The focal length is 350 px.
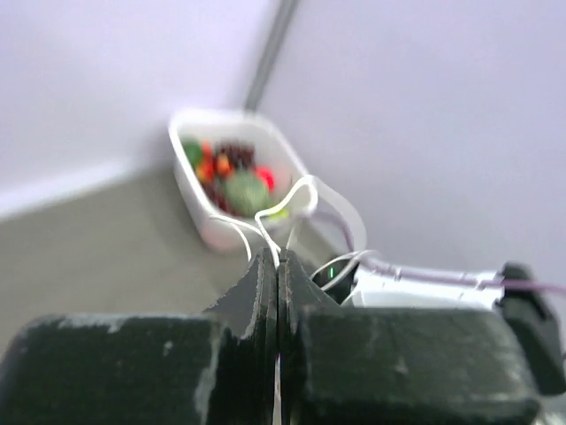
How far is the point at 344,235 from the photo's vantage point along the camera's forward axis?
95.5cm

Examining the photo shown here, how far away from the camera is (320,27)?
78.6cm

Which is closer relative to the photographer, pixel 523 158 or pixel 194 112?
pixel 523 158

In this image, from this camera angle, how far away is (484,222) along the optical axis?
0.703m

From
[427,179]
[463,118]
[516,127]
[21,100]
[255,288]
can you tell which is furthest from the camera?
[427,179]

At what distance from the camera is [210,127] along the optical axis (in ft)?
2.863

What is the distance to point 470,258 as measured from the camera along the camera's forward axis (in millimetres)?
749

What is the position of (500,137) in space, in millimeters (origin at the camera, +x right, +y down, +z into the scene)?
(396, -141, 630)

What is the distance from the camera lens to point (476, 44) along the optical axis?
1.983 ft

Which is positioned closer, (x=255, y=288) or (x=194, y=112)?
(x=255, y=288)

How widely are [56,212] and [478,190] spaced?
85.8 centimetres

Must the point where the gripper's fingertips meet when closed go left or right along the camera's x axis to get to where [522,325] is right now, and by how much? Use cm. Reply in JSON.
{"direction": "right", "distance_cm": 25.0}

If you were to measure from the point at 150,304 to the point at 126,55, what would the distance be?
0.467 m

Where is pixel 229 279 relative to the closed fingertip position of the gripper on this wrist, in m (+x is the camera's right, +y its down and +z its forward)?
(-0.112, 0.119, 0.585)

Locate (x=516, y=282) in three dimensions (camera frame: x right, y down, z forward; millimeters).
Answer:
(273, 80, 403)

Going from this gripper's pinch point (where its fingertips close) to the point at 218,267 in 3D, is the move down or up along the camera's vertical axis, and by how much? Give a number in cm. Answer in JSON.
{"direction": "down", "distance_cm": 9.9}

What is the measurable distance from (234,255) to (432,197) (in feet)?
1.505

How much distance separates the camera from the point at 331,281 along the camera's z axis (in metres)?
0.492

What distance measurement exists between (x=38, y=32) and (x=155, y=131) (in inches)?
13.01

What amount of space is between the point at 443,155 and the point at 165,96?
2.014 ft

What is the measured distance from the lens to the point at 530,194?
2.068ft

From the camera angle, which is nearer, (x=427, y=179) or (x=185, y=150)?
(x=427, y=179)

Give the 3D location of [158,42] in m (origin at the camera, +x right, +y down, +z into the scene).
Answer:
(-0.241, -0.332, 0.664)

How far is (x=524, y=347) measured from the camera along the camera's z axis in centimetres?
36.6

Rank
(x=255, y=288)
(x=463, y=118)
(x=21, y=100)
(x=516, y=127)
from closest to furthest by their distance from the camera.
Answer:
(x=255, y=288) < (x=21, y=100) < (x=516, y=127) < (x=463, y=118)

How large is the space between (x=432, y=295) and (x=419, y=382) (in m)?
0.437

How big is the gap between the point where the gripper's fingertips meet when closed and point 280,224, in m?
0.617
